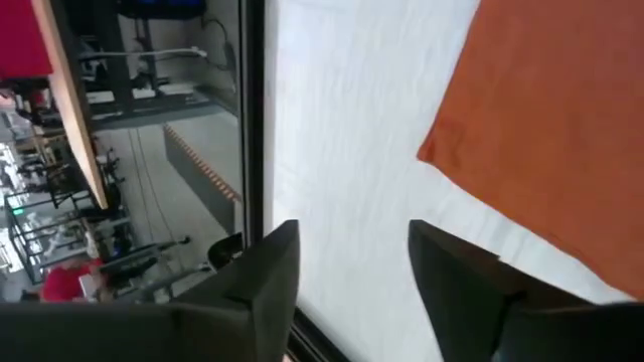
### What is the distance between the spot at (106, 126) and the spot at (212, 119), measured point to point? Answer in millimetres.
732 millimetres

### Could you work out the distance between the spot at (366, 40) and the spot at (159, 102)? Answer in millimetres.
2619 millimetres

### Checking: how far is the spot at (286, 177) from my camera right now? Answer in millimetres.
346 millimetres

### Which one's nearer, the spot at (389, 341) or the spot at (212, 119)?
the spot at (389, 341)

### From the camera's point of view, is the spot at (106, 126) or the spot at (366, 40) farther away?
the spot at (106, 126)

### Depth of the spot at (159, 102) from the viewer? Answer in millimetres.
2446 millimetres

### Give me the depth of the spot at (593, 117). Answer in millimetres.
140 millimetres

